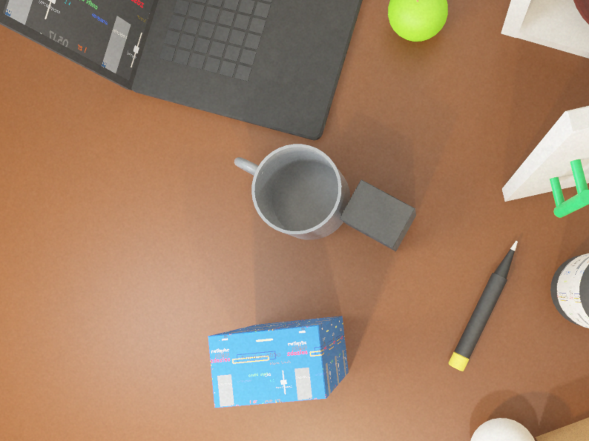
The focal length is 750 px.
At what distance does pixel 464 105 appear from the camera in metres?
0.83

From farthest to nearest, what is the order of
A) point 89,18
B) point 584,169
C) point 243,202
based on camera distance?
point 243,202 > point 89,18 > point 584,169

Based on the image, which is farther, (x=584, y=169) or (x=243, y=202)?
(x=243, y=202)

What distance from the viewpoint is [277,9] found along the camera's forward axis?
863 mm

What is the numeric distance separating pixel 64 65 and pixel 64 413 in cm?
41.5

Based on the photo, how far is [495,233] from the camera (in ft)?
2.67

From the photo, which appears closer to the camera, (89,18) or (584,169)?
(584,169)

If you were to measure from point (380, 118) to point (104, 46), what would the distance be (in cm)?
31.6

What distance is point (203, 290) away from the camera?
2.829 feet

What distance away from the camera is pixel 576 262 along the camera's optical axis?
0.72 meters

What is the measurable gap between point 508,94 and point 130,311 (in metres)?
0.49

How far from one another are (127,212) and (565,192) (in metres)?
0.49

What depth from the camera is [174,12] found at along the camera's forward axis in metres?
0.88

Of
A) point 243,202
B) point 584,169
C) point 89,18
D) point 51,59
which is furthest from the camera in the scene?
point 51,59

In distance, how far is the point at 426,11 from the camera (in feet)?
2.58

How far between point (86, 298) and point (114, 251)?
0.211 ft

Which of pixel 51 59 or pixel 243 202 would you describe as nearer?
pixel 243 202

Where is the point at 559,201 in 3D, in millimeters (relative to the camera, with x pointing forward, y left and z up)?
(666, -235, 17)

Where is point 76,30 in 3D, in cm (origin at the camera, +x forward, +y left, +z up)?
(78.3, 22.7, 19.8)

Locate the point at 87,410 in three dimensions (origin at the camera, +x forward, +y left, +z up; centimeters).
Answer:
(87.4, 24.0, -22.1)

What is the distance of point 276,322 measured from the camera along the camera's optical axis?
0.83 m

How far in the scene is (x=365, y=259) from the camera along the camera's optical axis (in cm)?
83.4
